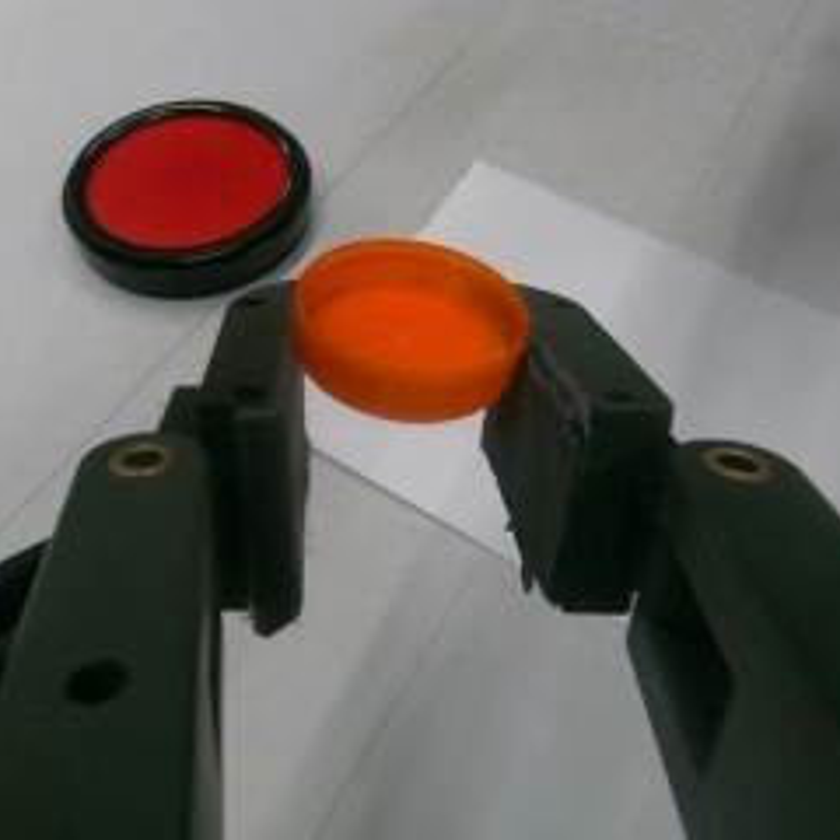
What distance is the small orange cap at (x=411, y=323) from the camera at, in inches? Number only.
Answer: 3.3
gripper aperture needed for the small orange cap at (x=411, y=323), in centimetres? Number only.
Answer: 2.5
